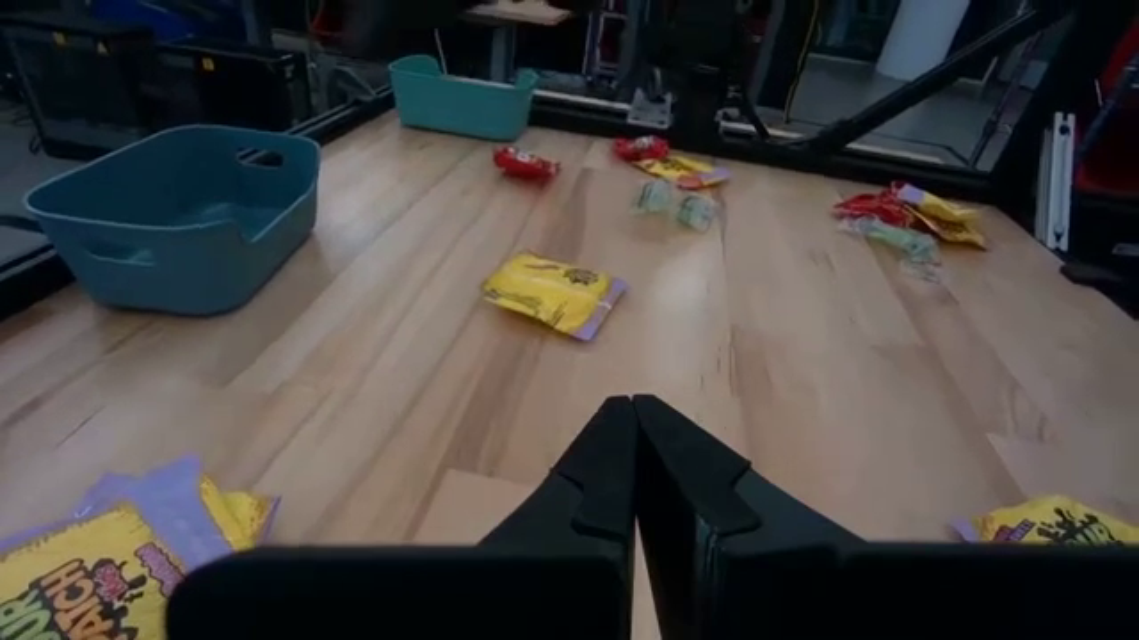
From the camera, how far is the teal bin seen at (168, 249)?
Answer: 28.6 centimetres
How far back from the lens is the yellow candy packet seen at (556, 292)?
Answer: 36.1 centimetres
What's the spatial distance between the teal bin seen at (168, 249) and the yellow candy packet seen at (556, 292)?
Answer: 20.7 centimetres
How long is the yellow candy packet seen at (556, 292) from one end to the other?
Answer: 7.6 centimetres
